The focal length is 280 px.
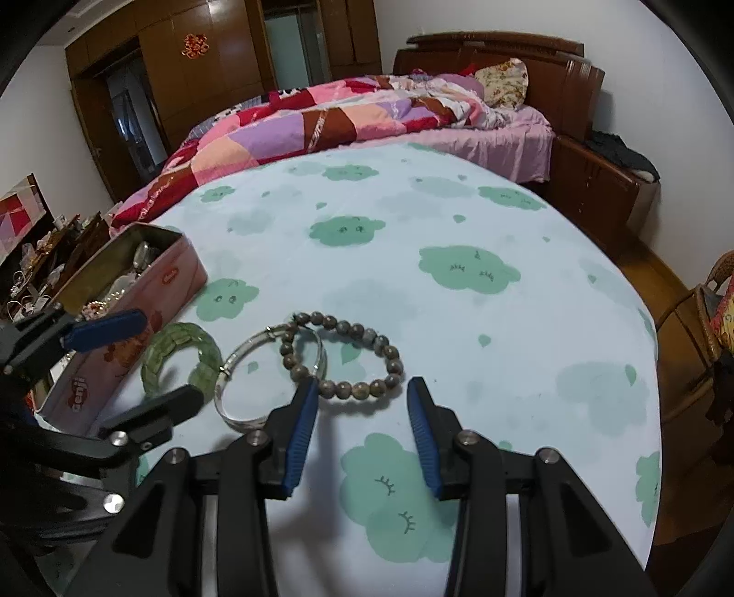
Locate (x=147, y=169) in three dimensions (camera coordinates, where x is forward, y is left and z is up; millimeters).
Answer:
(2966, 3208, 2194)

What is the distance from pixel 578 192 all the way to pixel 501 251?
1.36 meters

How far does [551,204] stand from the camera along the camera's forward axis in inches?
45.96

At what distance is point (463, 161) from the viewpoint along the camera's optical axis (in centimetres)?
30.0

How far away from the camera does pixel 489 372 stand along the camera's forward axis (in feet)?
0.44

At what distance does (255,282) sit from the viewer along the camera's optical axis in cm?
20.9

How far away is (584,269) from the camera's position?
0.16m

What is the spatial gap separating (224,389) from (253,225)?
0.18m

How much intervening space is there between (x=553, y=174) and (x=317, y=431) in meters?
1.59

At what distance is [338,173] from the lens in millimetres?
308

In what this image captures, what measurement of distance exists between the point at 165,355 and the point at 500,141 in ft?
4.27

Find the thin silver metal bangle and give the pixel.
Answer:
(271,377)

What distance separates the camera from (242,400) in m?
0.14

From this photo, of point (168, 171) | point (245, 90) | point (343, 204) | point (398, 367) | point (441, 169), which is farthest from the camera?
point (245, 90)

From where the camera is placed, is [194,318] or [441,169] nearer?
[194,318]

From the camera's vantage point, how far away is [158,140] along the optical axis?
3136 mm

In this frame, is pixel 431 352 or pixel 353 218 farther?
pixel 353 218

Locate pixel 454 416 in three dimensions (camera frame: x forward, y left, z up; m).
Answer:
(0.092, -0.034, -0.037)

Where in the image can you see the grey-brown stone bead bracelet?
(349, 356)
